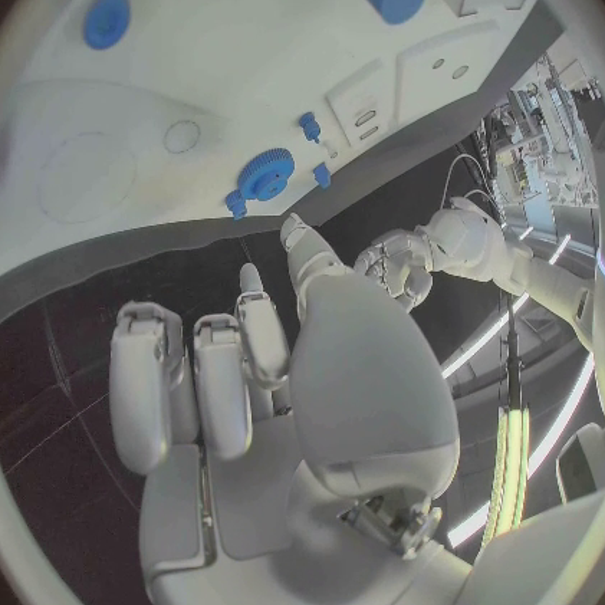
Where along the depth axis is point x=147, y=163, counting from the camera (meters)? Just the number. 0.087
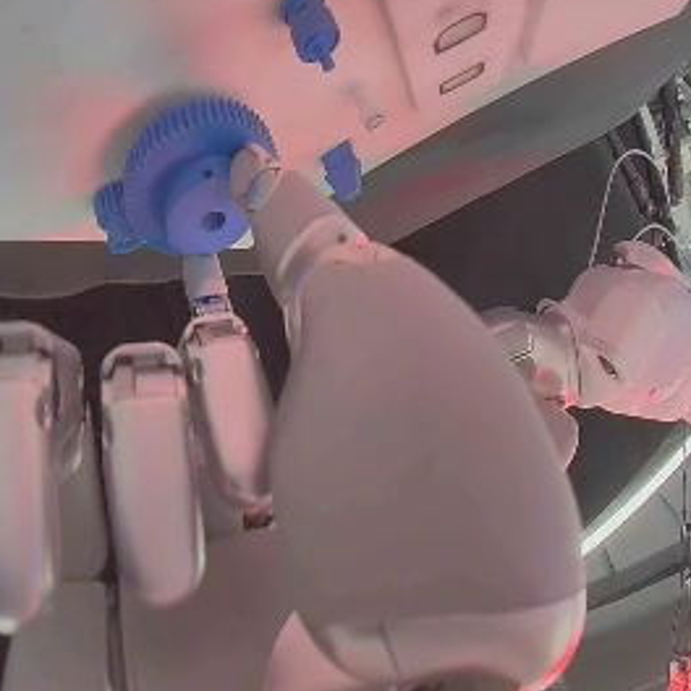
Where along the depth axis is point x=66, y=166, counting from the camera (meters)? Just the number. 0.096
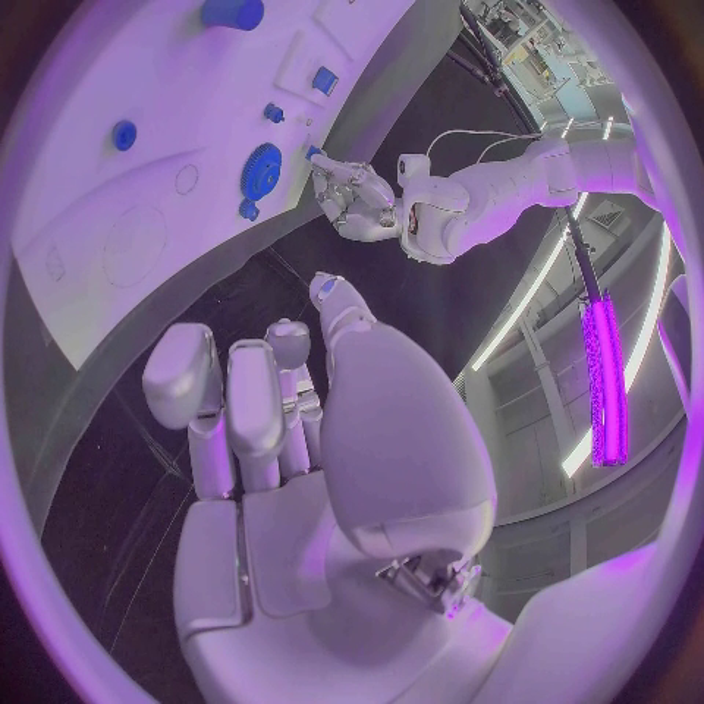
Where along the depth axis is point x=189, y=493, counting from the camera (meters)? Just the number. 0.471
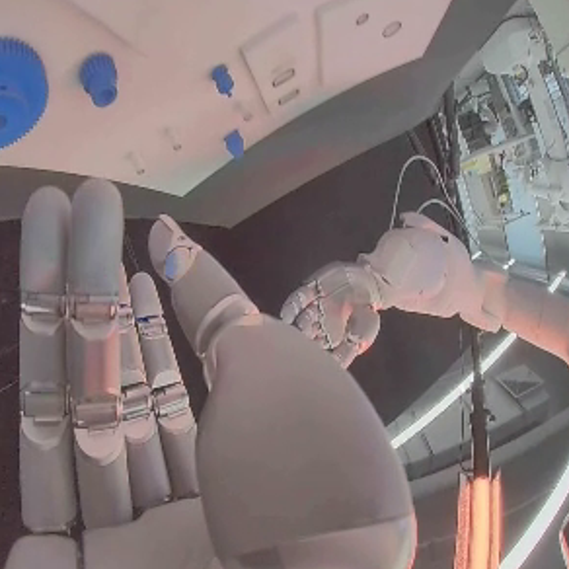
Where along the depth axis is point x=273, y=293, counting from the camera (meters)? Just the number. 1.021
